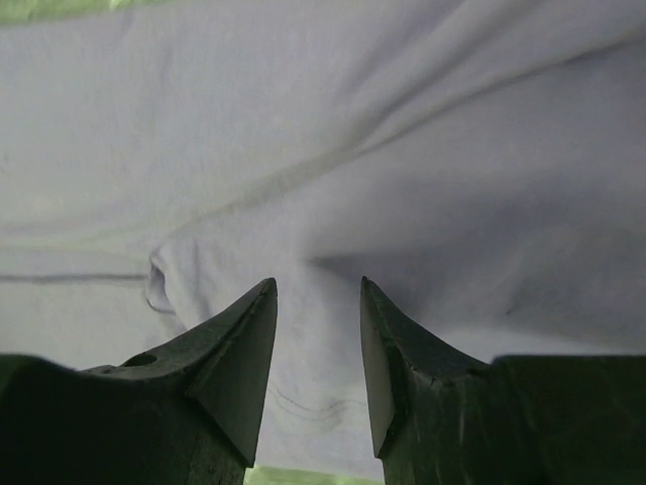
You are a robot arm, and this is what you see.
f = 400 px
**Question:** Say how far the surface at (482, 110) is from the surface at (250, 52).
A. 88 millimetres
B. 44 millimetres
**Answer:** A

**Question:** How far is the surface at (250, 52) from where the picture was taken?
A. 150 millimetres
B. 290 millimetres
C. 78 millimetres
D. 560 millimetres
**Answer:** A

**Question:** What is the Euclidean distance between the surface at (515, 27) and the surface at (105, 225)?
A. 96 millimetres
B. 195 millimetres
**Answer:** B

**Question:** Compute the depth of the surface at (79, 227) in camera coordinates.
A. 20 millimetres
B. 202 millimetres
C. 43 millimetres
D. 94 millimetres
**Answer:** B

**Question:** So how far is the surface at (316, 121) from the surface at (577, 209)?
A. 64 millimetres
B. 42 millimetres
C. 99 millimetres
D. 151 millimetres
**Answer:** C

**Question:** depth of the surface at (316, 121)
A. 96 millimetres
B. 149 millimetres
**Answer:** B

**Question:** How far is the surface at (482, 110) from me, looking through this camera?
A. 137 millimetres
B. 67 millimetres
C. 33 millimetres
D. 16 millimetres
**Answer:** A

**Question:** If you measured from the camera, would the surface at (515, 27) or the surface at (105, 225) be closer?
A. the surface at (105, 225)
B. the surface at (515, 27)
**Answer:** B

